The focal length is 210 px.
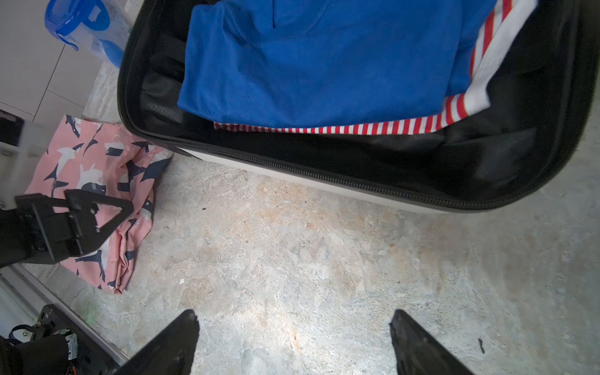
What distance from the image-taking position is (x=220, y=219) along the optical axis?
1.009 ft

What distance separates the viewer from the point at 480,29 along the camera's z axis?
6.37 inches

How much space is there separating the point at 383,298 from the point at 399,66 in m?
0.205

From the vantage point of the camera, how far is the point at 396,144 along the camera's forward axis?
0.715 feet

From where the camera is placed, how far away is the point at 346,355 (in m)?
0.225

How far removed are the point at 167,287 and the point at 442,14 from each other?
42.2 cm

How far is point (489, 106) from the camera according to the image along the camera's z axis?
158 mm

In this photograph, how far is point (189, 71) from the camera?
249 mm

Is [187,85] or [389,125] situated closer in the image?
[389,125]

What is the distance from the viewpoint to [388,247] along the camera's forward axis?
0.750 feet

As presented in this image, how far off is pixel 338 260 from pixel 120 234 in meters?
0.332

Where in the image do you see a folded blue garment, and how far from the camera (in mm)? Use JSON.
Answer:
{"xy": [308, 65], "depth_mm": 223}

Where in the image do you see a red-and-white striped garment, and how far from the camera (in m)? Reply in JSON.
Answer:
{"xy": [357, 128], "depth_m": 0.217}

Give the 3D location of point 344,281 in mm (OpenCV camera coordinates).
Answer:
(62, 84, 238)

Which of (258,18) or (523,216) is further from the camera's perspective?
(258,18)

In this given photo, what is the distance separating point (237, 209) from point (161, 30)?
0.219 m

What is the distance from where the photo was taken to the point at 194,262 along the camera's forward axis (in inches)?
12.18

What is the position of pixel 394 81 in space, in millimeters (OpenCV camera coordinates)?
(87, -93, 174)

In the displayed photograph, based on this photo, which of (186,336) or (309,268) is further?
(309,268)
